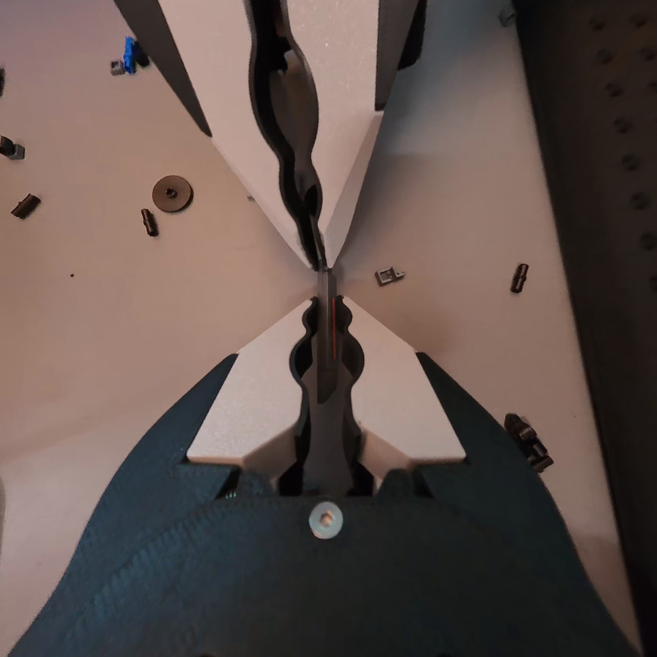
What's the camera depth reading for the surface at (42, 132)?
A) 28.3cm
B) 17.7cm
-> B) 17.7cm
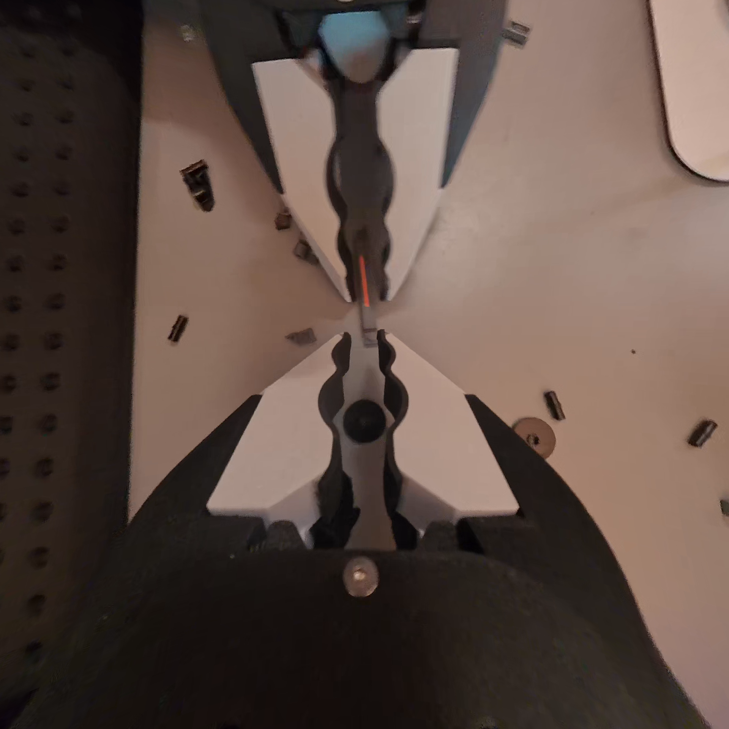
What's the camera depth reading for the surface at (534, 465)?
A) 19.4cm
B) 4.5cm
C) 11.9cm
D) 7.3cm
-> D) 7.3cm
